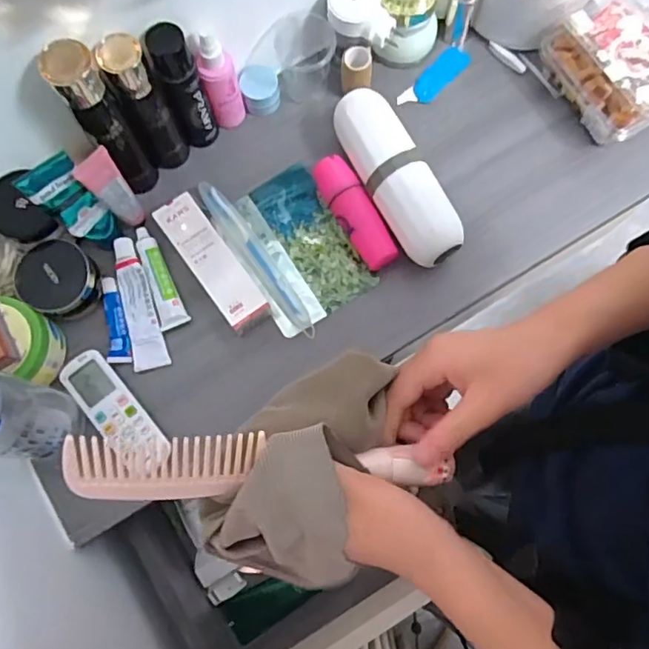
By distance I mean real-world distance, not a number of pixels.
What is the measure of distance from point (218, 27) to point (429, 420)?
1.602 ft

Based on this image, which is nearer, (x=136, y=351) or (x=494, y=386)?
(x=494, y=386)

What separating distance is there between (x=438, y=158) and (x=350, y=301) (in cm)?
19.2

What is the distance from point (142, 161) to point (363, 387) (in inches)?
16.57

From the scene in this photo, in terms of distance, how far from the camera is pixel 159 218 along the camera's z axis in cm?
61.0

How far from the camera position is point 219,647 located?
634 millimetres

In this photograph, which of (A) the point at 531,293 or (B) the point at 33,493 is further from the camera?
(A) the point at 531,293

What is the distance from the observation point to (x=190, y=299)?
599 millimetres

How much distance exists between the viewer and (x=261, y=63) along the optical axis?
66.5 cm

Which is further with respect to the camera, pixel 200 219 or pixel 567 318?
pixel 200 219

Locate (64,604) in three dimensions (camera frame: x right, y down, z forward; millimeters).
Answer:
(-240, 259, 493)

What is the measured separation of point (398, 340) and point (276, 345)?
0.132 metres

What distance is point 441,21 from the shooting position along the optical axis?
2.269ft

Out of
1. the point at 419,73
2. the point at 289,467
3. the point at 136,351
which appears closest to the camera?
the point at 289,467

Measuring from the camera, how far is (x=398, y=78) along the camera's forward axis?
2.243 ft

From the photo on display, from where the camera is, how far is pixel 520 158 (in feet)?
2.093

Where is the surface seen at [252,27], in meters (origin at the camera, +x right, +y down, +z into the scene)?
(-0.078, -0.321, 0.636)

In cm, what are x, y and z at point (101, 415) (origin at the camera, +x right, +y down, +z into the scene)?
(-22.6, 9.4, 55.8)

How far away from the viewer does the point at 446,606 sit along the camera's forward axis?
283 mm

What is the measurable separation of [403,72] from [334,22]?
11.0 centimetres

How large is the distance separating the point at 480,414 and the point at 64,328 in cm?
46.8

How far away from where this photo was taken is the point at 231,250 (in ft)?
1.971

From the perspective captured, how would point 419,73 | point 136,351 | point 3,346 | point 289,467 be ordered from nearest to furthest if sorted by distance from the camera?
point 289,467
point 3,346
point 136,351
point 419,73
